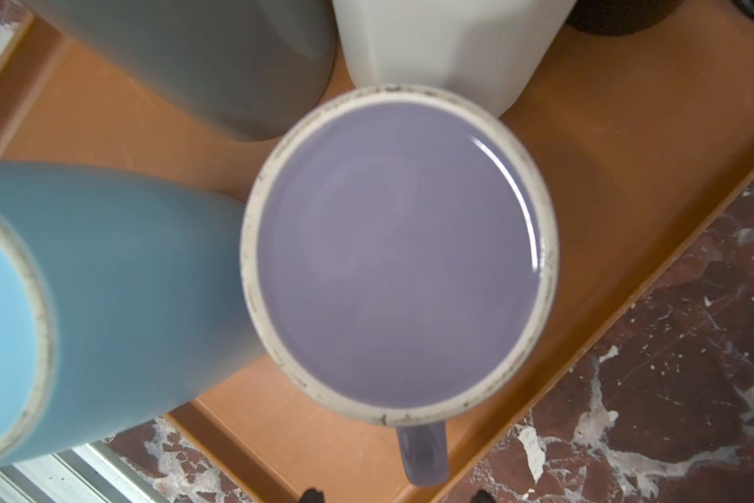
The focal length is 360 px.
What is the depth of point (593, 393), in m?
0.175
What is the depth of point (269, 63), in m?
0.119
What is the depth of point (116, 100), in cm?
16.6
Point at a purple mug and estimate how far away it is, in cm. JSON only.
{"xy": [397, 257], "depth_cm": 8.4}
